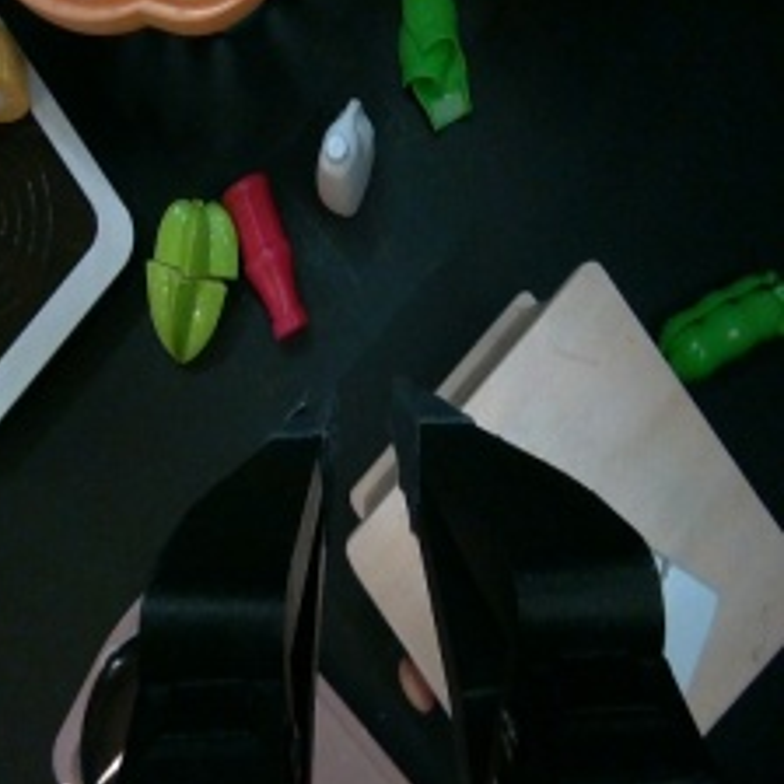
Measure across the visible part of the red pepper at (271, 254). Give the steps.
Actual size ≈ 3.2 cm
Edge pixels: (242, 263), (293, 249)
Size in the image = √((293 − 242)² + (263 − 249)²) = 53 px
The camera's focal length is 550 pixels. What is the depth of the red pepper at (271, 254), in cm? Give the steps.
Depth = focal length × actual size ÷ size in the image = 550 × 3.2 ÷ 53 = 33.2 cm
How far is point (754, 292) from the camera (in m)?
0.328
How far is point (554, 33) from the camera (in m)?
0.358
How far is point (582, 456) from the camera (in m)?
0.244
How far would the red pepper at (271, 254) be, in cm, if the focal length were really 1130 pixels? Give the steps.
Depth = focal length × actual size ÷ size in the image = 1130 × 3.2 ÷ 53 = 68.2 cm
